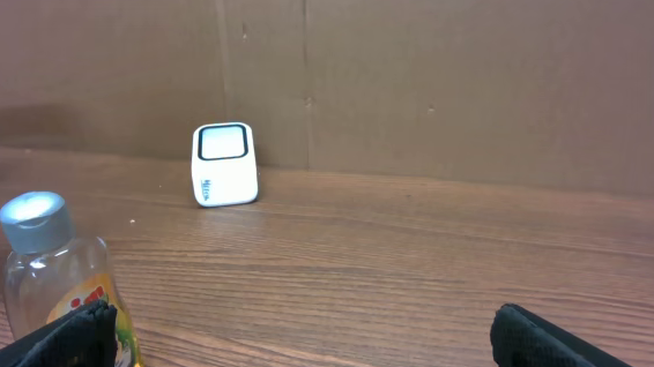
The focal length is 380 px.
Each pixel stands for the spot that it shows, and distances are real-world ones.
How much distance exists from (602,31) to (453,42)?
18.0 centimetres

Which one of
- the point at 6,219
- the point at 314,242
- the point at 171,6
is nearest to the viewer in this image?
the point at 6,219

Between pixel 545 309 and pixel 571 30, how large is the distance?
366 millimetres

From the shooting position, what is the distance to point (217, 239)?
457 millimetres

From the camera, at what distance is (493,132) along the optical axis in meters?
0.568

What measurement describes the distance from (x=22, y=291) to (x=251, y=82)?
47.2 cm

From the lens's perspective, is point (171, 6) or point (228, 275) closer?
point (228, 275)

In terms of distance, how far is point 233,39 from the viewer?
1.947 feet

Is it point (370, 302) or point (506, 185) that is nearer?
point (370, 302)

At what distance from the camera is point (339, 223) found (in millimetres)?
491

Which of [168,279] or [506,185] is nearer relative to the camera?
[168,279]

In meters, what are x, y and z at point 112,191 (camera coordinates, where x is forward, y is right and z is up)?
(0.579, -0.340, -0.012)

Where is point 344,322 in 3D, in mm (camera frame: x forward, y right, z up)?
(338, 16, -125)

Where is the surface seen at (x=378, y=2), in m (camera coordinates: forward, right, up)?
(0.530, 0.072, 0.255)

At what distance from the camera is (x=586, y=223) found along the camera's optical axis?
0.492 m

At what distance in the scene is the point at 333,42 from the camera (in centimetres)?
56.4

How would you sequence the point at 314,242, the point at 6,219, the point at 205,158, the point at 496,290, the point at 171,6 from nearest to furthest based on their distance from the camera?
the point at 6,219 < the point at 496,290 < the point at 314,242 < the point at 205,158 < the point at 171,6

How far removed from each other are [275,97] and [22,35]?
0.507 meters

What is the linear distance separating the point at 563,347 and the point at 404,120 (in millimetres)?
539

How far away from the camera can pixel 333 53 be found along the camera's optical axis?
571 millimetres

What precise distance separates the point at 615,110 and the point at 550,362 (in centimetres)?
58.5

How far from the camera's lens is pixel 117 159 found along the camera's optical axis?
0.706 meters

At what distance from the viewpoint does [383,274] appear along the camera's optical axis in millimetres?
399
